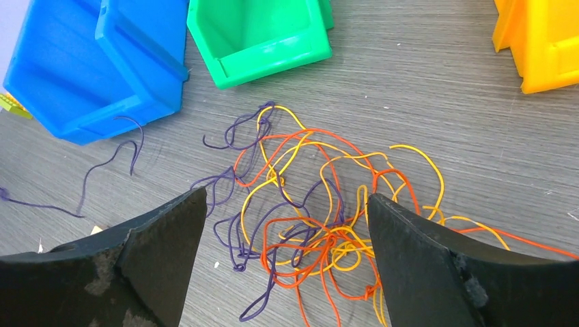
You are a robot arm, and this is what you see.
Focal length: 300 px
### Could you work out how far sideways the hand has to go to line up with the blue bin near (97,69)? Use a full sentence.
The lateral shift required before the jaws line up with the blue bin near (97,69) is 26.4 centimeters to the left.

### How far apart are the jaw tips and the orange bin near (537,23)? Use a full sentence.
The separation between the fingertips and the orange bin near (537,23) measures 17.6 centimeters.

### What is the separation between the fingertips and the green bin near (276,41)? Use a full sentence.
The straight-line distance between the gripper tips and the green bin near (276,41) is 17.3 centimeters.

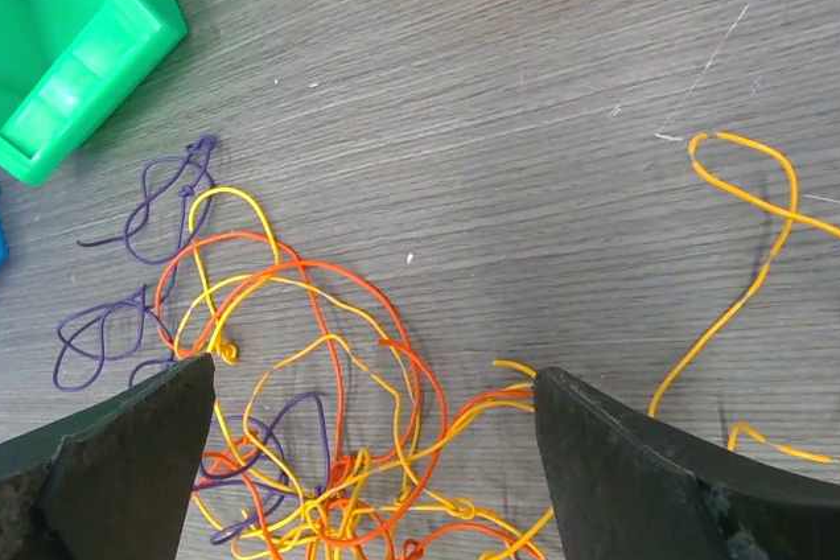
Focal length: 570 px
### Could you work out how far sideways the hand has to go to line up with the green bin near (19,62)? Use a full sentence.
The lateral shift required before the jaws line up with the green bin is 20.3 centimeters to the left.

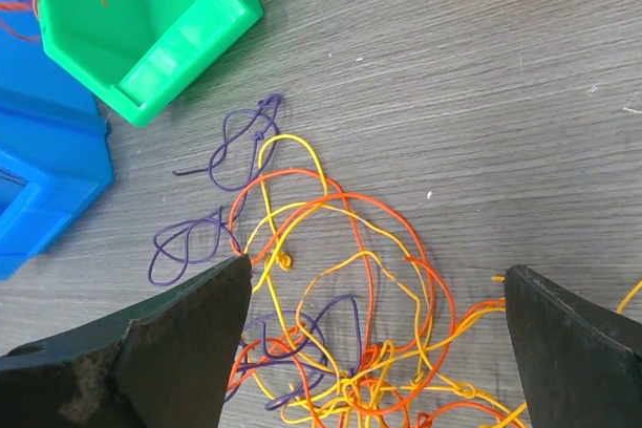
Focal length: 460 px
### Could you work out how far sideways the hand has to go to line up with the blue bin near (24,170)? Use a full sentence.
The lateral shift required before the jaws line up with the blue bin near (24,170) is 23.7 centimeters to the left.

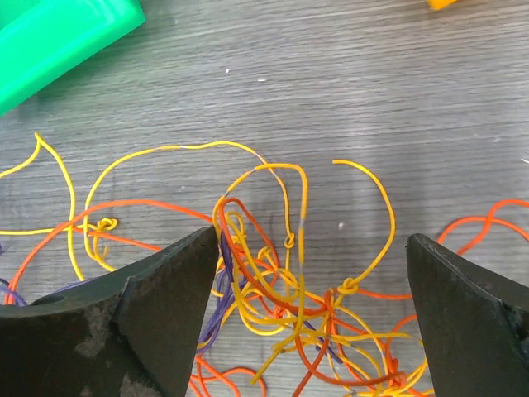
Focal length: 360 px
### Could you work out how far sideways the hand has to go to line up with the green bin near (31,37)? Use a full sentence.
The lateral shift required before the jaws line up with the green bin is 14.1 centimeters to the left.

